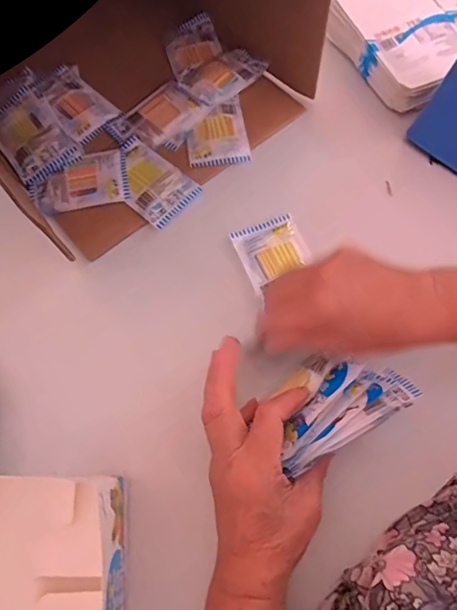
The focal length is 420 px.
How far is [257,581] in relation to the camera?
265 millimetres

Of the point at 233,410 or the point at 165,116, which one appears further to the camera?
the point at 165,116

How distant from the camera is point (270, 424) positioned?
285 mm

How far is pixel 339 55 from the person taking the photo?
507 millimetres

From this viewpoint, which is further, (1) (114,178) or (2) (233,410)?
(1) (114,178)

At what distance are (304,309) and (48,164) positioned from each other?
12.31 inches

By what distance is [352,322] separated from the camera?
0.28m

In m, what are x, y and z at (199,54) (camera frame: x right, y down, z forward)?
(-0.034, -0.295, 0.501)

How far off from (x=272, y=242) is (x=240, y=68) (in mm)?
228

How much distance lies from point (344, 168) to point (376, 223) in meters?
0.08

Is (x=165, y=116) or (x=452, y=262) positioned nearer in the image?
(x=165, y=116)

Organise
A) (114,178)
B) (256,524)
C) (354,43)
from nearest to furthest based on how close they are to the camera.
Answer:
(256,524) → (114,178) → (354,43)

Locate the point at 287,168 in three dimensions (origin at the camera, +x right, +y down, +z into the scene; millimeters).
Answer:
(71, -165, 513)

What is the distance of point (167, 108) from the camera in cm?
46.9

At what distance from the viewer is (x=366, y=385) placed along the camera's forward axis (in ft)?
1.03

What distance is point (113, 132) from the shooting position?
46.9 centimetres

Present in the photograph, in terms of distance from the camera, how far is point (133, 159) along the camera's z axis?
0.45 meters

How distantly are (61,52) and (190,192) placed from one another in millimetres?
307

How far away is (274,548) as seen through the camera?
10.57 inches

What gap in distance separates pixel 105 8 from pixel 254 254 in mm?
421

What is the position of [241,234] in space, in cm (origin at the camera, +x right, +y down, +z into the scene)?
(1.3, -6.9, 41.8)

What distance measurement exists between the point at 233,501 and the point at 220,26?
0.51 metres

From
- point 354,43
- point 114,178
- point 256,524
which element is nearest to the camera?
point 256,524
